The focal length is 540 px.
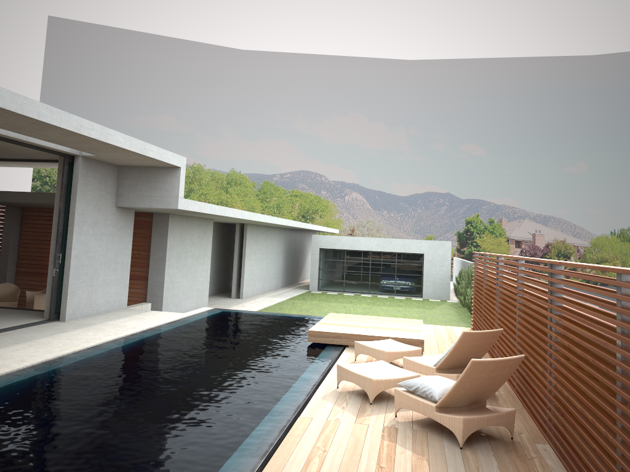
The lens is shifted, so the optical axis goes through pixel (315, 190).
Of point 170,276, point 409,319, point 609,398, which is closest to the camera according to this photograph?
point 609,398

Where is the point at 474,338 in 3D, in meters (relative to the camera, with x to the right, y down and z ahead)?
(1.96, 1.83, 6.68)

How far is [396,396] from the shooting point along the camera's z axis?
576 cm

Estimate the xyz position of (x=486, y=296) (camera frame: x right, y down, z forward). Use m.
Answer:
(3.13, 1.94, 9.91)

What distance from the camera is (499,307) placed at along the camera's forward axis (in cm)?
882

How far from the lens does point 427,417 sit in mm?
5792

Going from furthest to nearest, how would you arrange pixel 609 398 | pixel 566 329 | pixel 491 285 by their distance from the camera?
pixel 491 285, pixel 566 329, pixel 609 398

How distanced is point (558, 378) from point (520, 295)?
7.57 feet

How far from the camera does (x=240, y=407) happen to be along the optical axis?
5845 mm

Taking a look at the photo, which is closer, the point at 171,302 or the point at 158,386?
the point at 158,386

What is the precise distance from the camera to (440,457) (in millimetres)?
4712

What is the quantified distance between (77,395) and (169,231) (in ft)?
29.7

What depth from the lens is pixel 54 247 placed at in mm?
10738

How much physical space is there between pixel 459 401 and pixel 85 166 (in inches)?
344

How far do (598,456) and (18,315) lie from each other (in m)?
10.6

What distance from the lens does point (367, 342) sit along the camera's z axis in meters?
8.44

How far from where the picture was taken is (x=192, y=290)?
16.5 m

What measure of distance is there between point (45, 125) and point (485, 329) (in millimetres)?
8123

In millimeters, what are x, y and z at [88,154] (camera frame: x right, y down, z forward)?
(-4505, -713, 10804)

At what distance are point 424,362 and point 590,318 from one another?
3.23 m

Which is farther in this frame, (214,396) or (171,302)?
(171,302)

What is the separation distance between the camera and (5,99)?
22.4 feet

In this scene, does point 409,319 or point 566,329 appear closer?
point 566,329
